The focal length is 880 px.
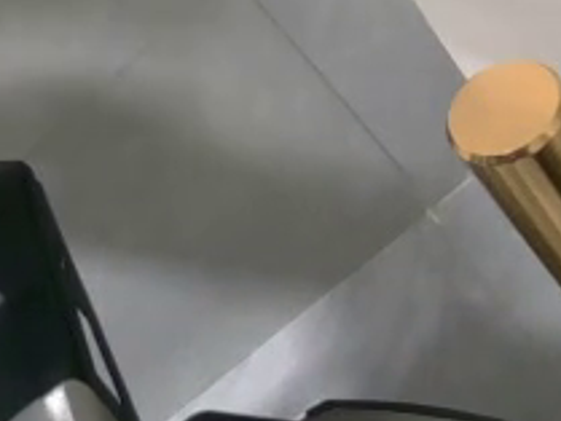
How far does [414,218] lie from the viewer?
89.9cm

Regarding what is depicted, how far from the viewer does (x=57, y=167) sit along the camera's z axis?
0.737 m

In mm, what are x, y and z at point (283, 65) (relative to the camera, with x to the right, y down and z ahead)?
(2, -119, 715)

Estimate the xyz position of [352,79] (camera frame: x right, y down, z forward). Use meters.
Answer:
(0.061, -0.112, 0.746)

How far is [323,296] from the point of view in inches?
37.64

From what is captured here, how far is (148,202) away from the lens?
0.787 metres

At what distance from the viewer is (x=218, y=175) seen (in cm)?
78.4

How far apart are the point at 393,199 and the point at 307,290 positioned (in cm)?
14.7

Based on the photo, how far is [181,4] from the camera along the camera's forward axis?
64.8 cm

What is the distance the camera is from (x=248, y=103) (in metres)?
0.734

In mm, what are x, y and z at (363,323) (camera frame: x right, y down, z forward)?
(89, 121, 962)

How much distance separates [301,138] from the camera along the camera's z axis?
2.558 feet

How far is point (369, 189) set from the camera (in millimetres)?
850

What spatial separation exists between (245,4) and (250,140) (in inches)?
5.51

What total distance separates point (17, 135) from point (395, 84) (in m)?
0.324
